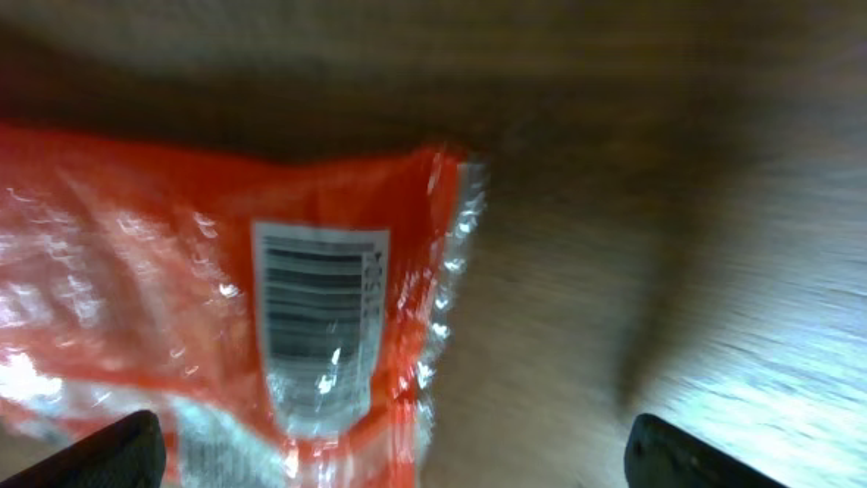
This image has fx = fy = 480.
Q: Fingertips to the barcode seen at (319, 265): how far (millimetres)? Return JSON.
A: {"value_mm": 37}
